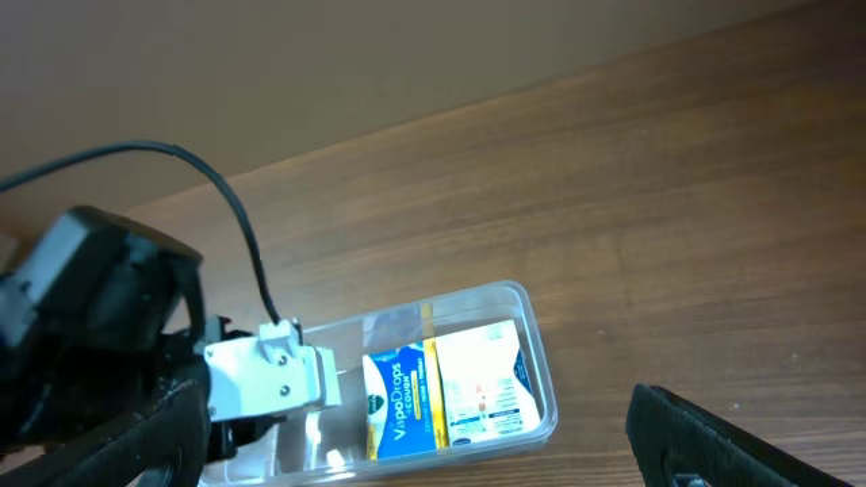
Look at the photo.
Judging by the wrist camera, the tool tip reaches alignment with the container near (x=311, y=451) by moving down.
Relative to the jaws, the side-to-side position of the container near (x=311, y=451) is 12 cm left.
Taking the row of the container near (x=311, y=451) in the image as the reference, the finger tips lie above it.
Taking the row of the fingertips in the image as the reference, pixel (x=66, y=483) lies below it.
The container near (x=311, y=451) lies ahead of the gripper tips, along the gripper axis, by 25 cm.
